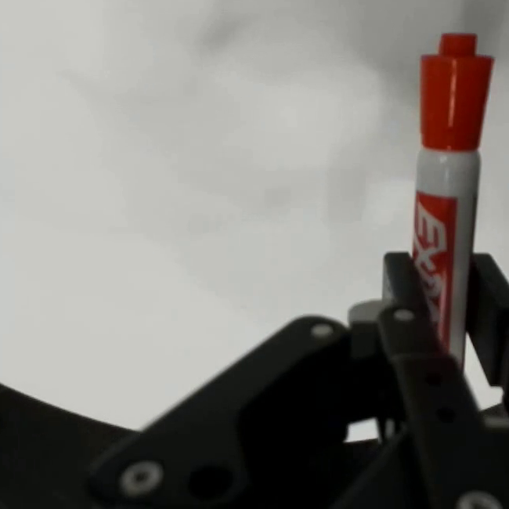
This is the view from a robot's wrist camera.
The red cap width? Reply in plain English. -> Edge to edge, the red cap spans 0.7 in.
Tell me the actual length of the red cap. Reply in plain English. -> Taking its longest dimension, the red cap measures about 1.2 in.
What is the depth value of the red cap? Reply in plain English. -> The red cap has a depth from the camera of 5.6 in.
